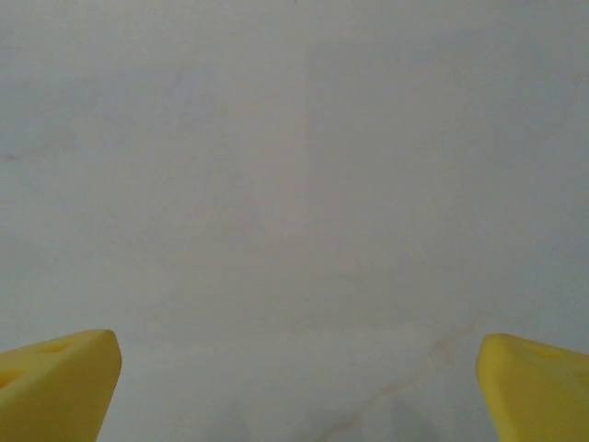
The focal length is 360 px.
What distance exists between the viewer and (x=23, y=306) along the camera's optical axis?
0.185 meters

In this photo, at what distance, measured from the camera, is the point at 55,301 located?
0.185 metres

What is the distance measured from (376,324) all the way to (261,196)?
0.094m

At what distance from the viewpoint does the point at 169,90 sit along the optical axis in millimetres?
267

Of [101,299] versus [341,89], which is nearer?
[101,299]

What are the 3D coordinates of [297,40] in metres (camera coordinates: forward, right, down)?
(0.289, 0.004, -0.145)

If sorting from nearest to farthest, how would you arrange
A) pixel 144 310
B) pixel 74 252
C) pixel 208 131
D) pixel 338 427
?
1. pixel 338 427
2. pixel 144 310
3. pixel 74 252
4. pixel 208 131

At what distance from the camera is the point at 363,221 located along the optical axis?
0.643ft

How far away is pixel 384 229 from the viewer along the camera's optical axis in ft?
0.630

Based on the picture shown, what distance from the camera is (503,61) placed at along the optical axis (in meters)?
0.257

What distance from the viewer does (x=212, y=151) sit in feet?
0.761

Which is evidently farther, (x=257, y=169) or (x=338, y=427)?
(x=257, y=169)

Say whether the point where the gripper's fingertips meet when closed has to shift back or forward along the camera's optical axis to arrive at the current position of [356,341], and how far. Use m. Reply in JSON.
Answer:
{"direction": "forward", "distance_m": 0.069}

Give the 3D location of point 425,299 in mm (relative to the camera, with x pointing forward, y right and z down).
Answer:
(171, 63, 37)

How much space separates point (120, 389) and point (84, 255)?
7.8 centimetres

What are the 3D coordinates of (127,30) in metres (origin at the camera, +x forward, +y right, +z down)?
(0.315, -0.145, -0.167)

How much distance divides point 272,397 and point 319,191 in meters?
0.110

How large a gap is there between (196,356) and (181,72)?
8.43 inches

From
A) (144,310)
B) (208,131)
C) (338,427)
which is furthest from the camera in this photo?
(208,131)

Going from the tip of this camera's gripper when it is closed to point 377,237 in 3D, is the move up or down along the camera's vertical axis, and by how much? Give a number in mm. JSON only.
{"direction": "up", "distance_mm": 25}

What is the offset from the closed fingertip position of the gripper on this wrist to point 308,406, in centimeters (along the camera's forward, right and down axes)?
(5.7, 0.5, 4.4)

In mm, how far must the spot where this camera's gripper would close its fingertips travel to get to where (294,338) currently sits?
75

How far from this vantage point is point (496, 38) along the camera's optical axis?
27.2 cm

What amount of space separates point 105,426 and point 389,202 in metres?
0.173

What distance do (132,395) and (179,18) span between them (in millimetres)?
305

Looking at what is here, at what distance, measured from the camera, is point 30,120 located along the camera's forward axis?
26.2 cm

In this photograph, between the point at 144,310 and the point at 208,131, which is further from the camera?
the point at 208,131
